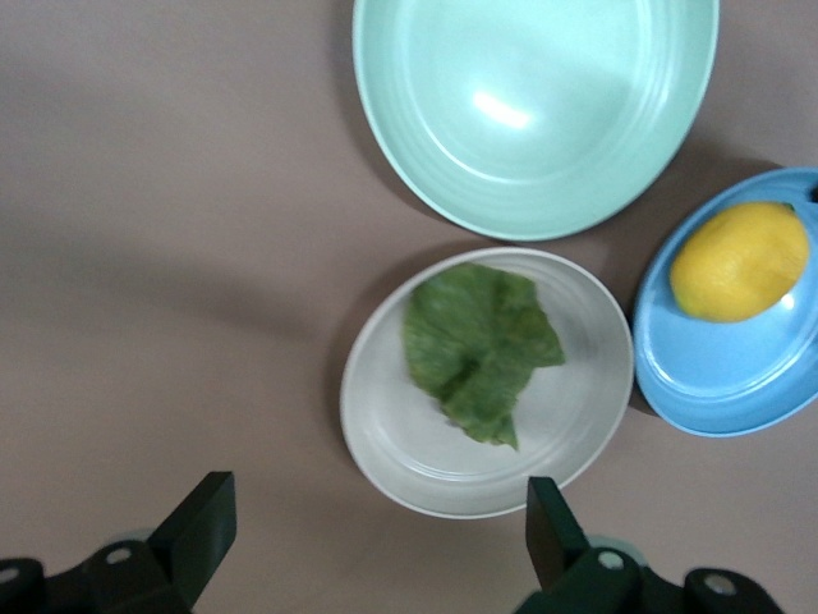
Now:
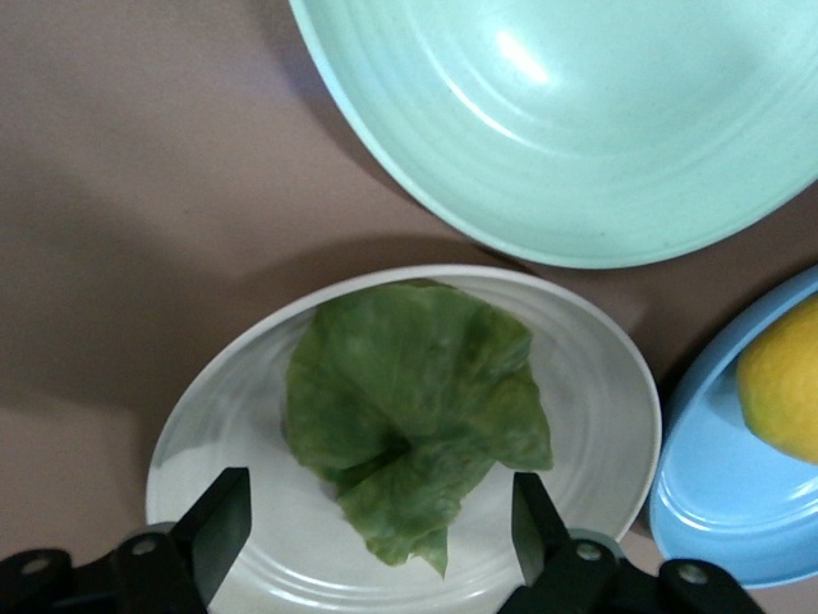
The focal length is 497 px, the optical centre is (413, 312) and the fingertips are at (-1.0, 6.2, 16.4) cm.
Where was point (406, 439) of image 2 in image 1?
[474, 358]
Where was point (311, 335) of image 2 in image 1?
[411, 306]
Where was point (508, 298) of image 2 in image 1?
[514, 265]
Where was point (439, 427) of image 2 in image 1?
[491, 343]
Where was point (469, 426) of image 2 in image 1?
[509, 340]
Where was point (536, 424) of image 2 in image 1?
[548, 335]
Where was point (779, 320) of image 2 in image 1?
[681, 243]
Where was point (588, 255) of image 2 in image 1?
[553, 230]
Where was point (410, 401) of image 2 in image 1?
[472, 330]
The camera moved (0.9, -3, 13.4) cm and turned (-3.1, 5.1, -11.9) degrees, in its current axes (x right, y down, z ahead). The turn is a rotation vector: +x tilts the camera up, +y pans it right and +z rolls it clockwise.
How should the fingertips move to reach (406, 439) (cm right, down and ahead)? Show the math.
Same point in image 1: (474, 358)
Lens distortion: small
Without the rotation = (474, 358) rotated by (3.1, -5.1, 11.9) degrees = (422, 338)
Shift in y = 338 − 439 = -101 px
Pixels from centre = 338 − 312 = 26 px
Depth = (focal length × move down − pixels from centre × move ahead) ÷ shift = (497 × (-3) − 26 × 13.4) ÷ (-101) = (-1491 − 348.4) ÷ (-101) = -1839.4 ÷ (-101) = 18.2 cm
Right of the camera = (x − centre x) × depth ÷ focal length = (406 − 413) × 18.2 ÷ 497 = -0.3 cm
Down from the camera = (y − centre y) × depth ÷ focal length = (439 − 312) × 18.2 ÷ 497 = 4.7 cm
From the fingertips = (right, down, depth) − fingertips = (-0.3, 4.7, 18.2) − (-1.0, 6.2, 16.4) = (0.7, -1.5, 1.8) cm
Between the fingers? no
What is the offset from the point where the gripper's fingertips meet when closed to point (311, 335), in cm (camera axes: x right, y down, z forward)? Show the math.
Same point in image 1: (411, 306)
Lens distortion: small
Without the rotation = (411, 306) rotated by (3.1, -5.1, 11.9) degrees = (371, 274)
Shift in y = 274 − 335 = -61 px
Pixels from centre = 274 − 312 = -38 px
Depth = (focal length × move down − pixels from centre × move ahead) ÷ shift = (497 × (-3) − (-38) × 13.4) ÷ (-61) = (-1491 − (-509.2)) ÷ (-61) = -981.8 ÷ (-61) = 16.1 cm
Right of the camera = (x − centre x) × depth ÷ focal length = (311 − 413) × 16.1 ÷ 497 = -3.3 cm
Down from the camera = (y − centre y) × depth ÷ focal length = (335 − 312) × 16.1 ÷ 497 = 0.7 cm
From the fingertips = (right, down, depth) − fingertips = (-3.3, 0.7, 16.1) − (-1.0, 6.2, 16.4) = (-2.3, -5.5, -0.3) cm
Between the fingers? no
